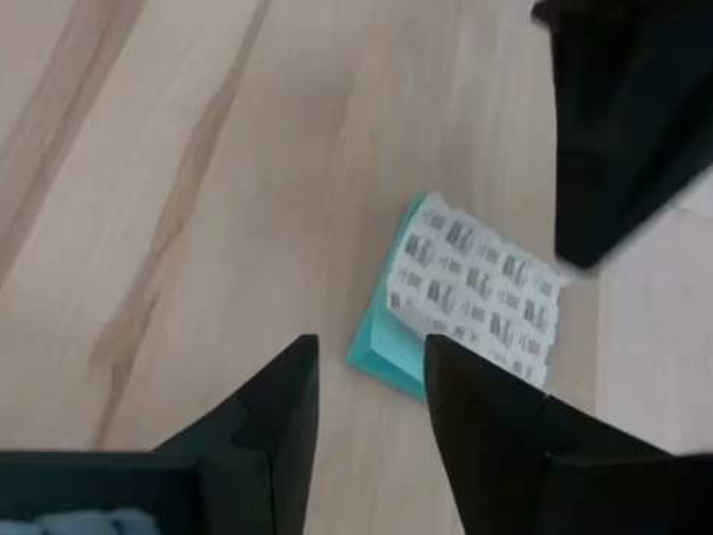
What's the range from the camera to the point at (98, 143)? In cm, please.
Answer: The depth is 17.2 cm.
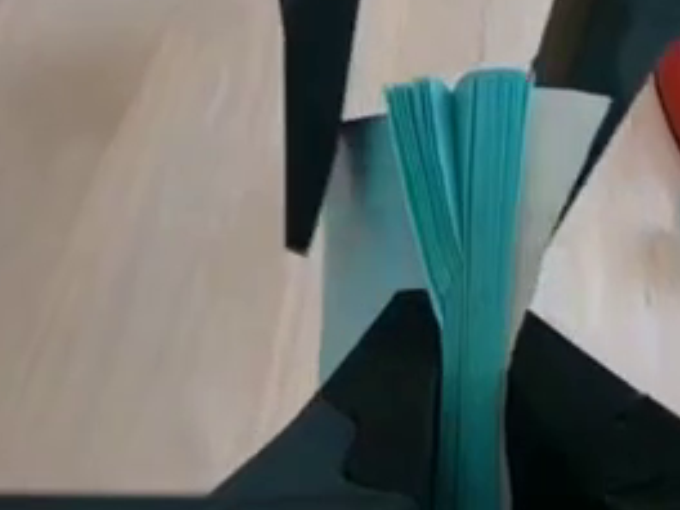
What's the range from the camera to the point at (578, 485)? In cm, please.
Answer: The depth is 6.2 cm.
